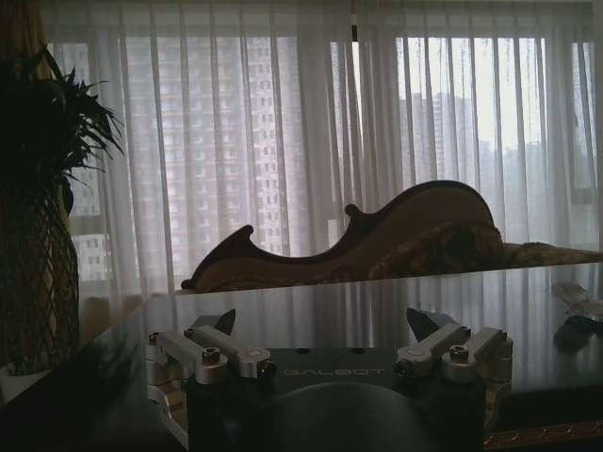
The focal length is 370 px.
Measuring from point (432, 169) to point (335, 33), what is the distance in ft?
3.765

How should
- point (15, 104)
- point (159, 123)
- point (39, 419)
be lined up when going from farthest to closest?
point (159, 123) → point (15, 104) → point (39, 419)

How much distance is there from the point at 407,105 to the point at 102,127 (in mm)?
1927

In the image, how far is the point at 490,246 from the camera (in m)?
1.720

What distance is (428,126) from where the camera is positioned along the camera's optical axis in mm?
2618

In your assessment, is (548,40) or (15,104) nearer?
(15,104)

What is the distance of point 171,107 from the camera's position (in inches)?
93.28

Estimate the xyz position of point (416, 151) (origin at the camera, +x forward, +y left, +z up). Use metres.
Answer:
(2.615, -0.807, 0.561)

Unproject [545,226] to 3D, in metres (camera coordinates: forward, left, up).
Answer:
(2.735, -1.803, 0.030)

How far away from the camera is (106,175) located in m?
2.349

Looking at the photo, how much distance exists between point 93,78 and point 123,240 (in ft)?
3.385

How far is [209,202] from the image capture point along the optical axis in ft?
7.928

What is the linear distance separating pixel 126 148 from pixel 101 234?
572 millimetres

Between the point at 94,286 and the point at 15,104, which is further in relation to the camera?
the point at 94,286

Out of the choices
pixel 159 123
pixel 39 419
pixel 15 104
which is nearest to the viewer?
pixel 39 419

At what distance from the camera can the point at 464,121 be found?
264.7cm

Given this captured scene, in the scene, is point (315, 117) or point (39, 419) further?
point (315, 117)

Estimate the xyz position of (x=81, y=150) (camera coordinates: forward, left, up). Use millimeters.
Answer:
(1740, 1044, 380)

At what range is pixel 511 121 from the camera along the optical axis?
2673 millimetres

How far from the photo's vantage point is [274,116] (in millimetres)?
2454

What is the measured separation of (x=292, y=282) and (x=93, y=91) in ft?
5.763

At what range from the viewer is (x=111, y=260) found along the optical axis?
2.373m

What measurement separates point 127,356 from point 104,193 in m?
2.280
